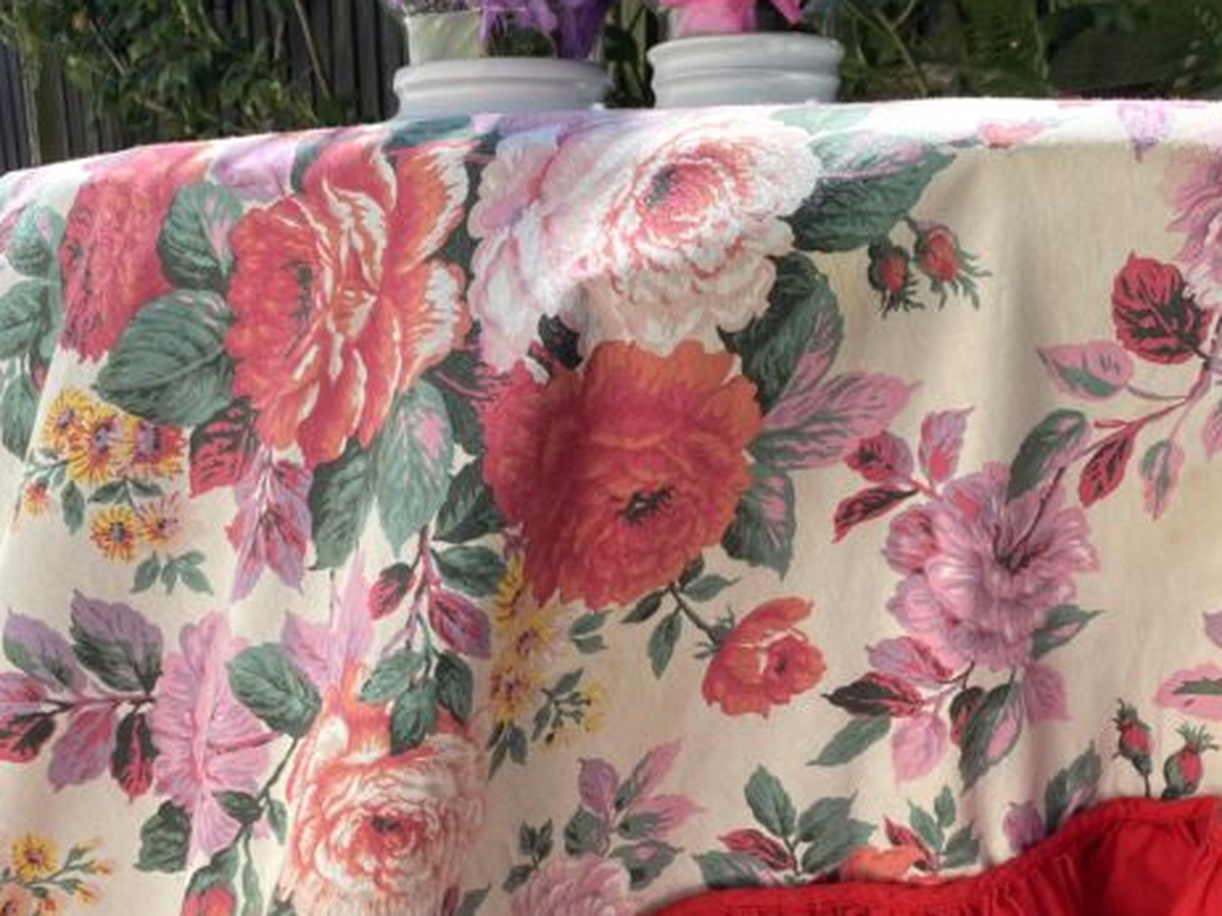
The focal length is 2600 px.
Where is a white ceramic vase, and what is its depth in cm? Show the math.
Pixel: (745, 69)
Endpoints: (653, 72), (840, 64)
Size in pixels = sqrt((840 - 653)^2 + (72 - 64)^2) = 187 px
Actual size: about 9.5 cm
Depth = focal length * actual size / size in pixels = 2600 * 9.5 / 187 = 132.1 cm
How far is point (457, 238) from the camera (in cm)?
113.3
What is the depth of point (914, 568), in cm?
117.8
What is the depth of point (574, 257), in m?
1.12
